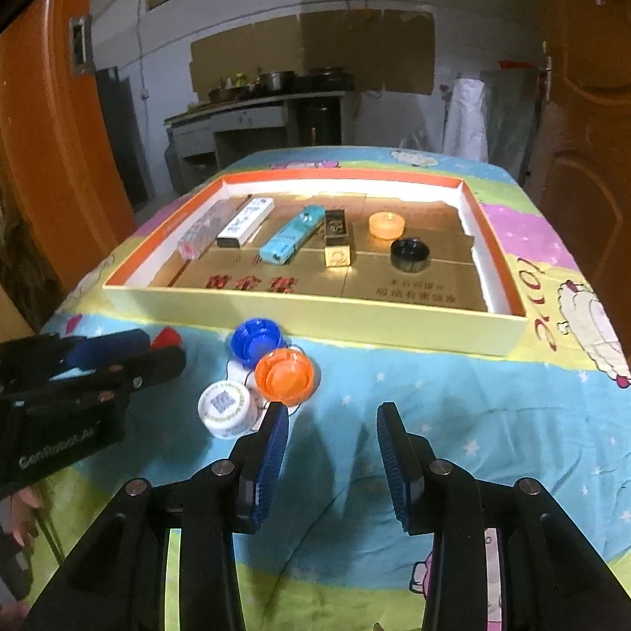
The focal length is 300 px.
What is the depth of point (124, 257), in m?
0.271
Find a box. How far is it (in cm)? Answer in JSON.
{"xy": [390, 321], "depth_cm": 15.8}
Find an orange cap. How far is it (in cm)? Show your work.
Location: (285, 371)
Opposite edges: (255, 377), (313, 377)
Apparent size = 313 - 255 = 58 px
Real size ≈ 3.1 cm
Depth = focal length × real size / apparent size = 300 × 3.1 / 58 = 16.0 cm
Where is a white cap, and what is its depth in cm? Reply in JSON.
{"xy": [225, 406], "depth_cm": 13.9}
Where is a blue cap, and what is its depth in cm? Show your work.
Location: (257, 336)
Opposite edges: (234, 355), (277, 324)
Apparent size = √((277 - 234)² + (355 - 324)²) = 53 px
Real size ≈ 3.1 cm
Depth = focal length × real size / apparent size = 300 × 3.1 / 53 = 17.5 cm
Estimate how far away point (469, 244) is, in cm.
24.0
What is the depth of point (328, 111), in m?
1.379
